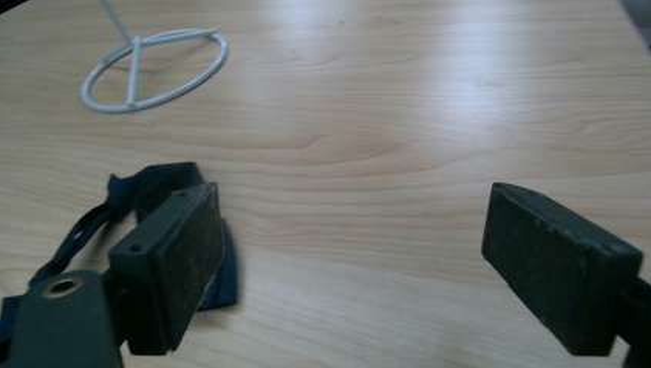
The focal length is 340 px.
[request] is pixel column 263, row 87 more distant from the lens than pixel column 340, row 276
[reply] yep
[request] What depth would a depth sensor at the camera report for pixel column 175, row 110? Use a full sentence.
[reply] In this image, the depth of pixel column 175, row 110 is roughly 26.4 cm.
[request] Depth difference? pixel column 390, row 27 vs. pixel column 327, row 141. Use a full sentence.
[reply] With pixel column 327, row 141 set to zero depth, pixel column 390, row 27 sits at 8.6 cm.
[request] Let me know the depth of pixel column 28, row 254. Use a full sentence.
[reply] The picture puts pixel column 28, row 254 at a depth of 19.0 cm.
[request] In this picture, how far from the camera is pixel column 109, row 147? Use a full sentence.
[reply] From where the picture was taken, pixel column 109, row 147 is about 24.5 cm away.
